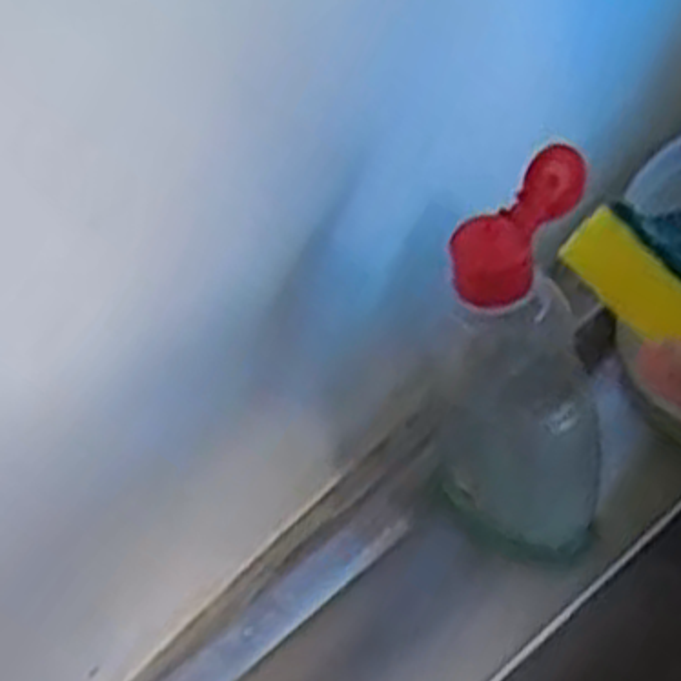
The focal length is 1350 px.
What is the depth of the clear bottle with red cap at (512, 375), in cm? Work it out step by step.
Endpoints: (549, 144), (549, 560)
True size ≈ 15.3 cm
Size in pixels = 560 − 144 = 416 px
Depth = focal length × true size / size in pixels = 1350 × 15.3 / 416 = 49.7 cm
